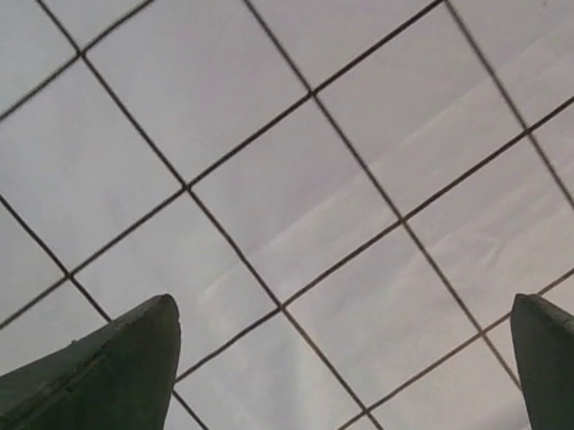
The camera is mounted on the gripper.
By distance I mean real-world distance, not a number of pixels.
the spot at pixel (306, 199) to the spot at pixel (238, 177) straight line ... 37 mm
d(the spot at pixel (16, 308), the spot at pixel (492, 356)) ... 268 mm
the spot at pixel (306, 199) distance to camera ... 331 mm
range to the spot at pixel (92, 55) ... 320 mm
depth reading for the spot at pixel (436, 351) ... 347 mm
the spot at pixel (548, 119) observed depth ... 316 mm
